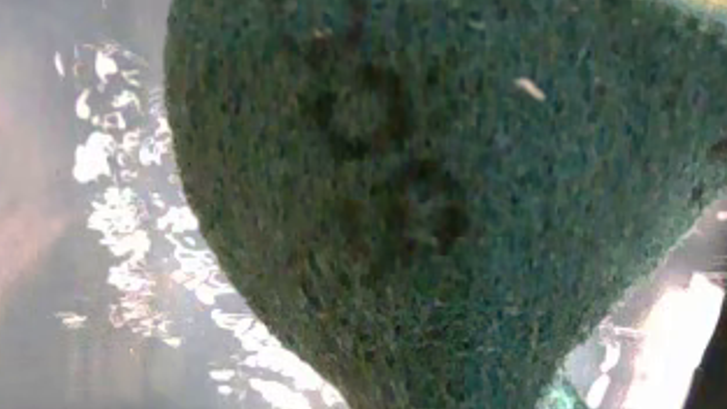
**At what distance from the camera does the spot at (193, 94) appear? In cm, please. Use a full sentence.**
In camera coordinates, the spot at (193, 94) has a depth of 7.4 centimetres.

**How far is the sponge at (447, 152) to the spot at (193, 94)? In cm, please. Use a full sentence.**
The distance separating the sponge at (447, 152) and the spot at (193, 94) is roughly 2.6 centimetres.

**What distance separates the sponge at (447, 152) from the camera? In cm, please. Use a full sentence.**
In camera coordinates, the sponge at (447, 152) has a depth of 6.5 centimetres.

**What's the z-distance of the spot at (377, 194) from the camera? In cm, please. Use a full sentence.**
The camera's distance to the spot at (377, 194) comes out to 6.7 centimetres.

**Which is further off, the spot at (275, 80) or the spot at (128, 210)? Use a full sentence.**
Between the spot at (128, 210) and the spot at (275, 80), the one that lies farther from the camera is the spot at (128, 210).

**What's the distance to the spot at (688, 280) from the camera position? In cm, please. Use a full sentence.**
From the look of it, the spot at (688, 280) is 15.0 centimetres from the camera.

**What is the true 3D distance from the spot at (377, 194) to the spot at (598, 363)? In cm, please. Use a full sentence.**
The spot at (377, 194) and the spot at (598, 363) are 11.0 centimetres apart.

